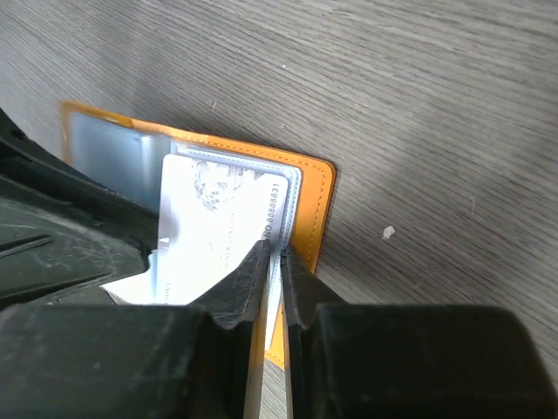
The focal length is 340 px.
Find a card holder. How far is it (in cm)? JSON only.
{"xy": [316, 172], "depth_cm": 13.4}
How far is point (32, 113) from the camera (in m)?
0.314
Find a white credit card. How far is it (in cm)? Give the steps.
Location: (220, 207)
Opposite edges: (159, 228), (279, 237)
Apparent size = √((279 − 159)² + (237 − 228)²) = 120 px
Actual size ≈ 5.4 cm
Depth = focal length × actual size ÷ apparent size = 340 × 5.4 ÷ 120 = 15.3 cm
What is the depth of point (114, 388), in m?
0.030
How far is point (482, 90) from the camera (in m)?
0.098
